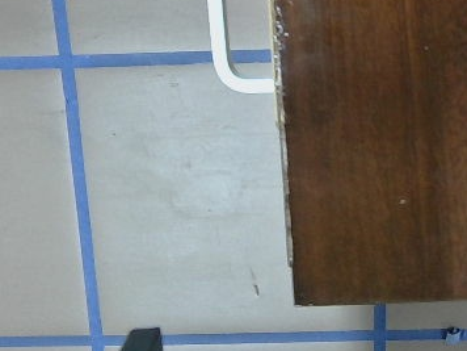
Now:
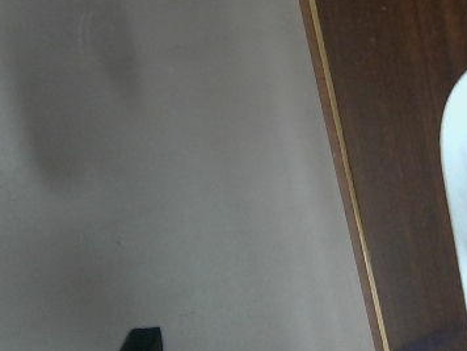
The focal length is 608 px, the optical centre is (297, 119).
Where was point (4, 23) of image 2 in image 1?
out of view
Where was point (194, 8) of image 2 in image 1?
out of view
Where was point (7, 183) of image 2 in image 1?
out of view
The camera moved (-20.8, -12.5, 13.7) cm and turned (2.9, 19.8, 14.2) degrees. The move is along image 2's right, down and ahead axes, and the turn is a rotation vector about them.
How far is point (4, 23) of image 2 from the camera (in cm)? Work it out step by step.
Same point in image 1: out of view, so can't triangulate
Depth ≈ 22.0 cm
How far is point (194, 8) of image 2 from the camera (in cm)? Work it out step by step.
Same point in image 1: out of view, so can't triangulate
Depth ≈ 24.4 cm
